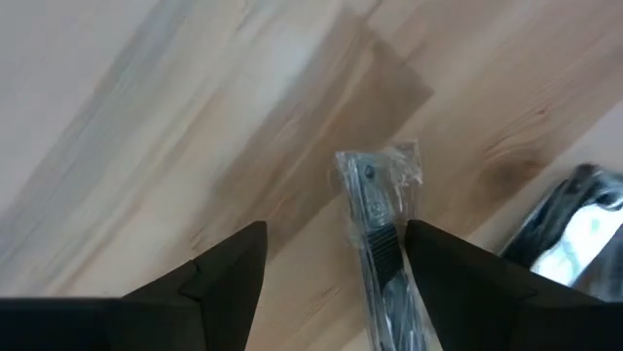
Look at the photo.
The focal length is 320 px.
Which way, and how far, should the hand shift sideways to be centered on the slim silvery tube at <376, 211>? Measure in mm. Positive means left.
-11

